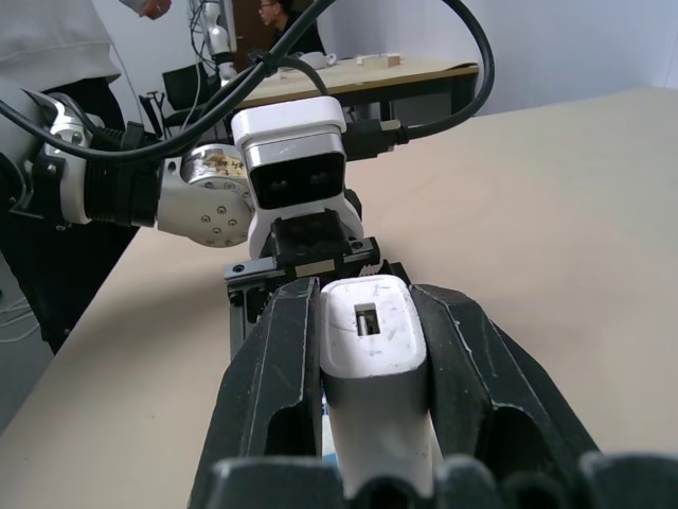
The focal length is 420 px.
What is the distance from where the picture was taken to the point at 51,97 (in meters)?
0.26

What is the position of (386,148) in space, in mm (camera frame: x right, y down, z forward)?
(26, -52, 210)

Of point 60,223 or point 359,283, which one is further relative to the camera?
point 60,223

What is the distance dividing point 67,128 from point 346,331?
241mm

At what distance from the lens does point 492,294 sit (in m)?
0.27

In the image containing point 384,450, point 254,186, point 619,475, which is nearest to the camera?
point 619,475

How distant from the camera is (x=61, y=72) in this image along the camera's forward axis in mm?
838

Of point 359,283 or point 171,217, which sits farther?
point 171,217

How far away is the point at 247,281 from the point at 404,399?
139mm

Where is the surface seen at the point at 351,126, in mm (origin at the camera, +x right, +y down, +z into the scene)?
(8, -61, 204)

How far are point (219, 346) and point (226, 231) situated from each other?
2.96 inches

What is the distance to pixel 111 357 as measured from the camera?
26.4cm

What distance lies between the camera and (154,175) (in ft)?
0.85

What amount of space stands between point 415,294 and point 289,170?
106 mm

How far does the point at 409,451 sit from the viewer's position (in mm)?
90

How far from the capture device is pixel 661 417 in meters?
0.18

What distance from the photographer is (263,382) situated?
0.204 feet

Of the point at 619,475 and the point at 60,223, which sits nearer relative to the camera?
the point at 619,475

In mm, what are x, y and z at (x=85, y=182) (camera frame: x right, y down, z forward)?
(-149, -42, 250)

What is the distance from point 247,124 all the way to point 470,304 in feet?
0.43

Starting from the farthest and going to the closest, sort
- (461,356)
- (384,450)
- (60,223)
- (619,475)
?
(60,223), (384,450), (461,356), (619,475)

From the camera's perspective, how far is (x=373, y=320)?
0.09m
